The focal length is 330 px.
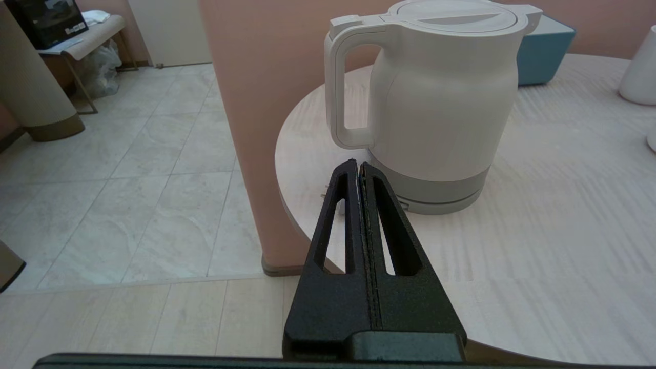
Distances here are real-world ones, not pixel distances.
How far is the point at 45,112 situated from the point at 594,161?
2389 mm

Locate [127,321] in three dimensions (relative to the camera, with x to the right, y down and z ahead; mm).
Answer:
(-690, 451, 1127)

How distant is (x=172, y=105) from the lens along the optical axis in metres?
2.191

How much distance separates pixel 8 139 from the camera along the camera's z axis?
188.8cm

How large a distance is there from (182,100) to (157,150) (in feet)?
1.812

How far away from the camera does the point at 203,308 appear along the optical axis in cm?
114.8

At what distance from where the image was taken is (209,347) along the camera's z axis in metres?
1.053

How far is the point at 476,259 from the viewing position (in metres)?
0.321

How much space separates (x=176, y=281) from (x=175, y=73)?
1888 millimetres

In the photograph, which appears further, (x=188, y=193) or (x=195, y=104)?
(x=195, y=104)

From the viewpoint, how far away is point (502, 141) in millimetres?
467

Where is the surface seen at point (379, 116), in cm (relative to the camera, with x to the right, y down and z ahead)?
(4.8, -7.1, 32.5)

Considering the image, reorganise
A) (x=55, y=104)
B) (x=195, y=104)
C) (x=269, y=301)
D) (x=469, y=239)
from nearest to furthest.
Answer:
(x=469, y=239)
(x=269, y=301)
(x=55, y=104)
(x=195, y=104)

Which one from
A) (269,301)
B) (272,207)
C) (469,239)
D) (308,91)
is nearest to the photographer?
(469,239)

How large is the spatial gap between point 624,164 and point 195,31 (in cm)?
281.7

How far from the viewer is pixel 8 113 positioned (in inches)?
73.64

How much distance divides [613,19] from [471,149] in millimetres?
646

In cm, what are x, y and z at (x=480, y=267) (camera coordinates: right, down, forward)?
(14.3, 7.4, 31.4)

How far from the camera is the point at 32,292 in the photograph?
1224mm

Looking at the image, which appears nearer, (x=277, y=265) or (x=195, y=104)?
(x=277, y=265)

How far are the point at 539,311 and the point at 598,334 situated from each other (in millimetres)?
43

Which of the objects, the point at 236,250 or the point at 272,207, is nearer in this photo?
the point at 272,207

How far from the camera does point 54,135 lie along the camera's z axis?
1916 mm
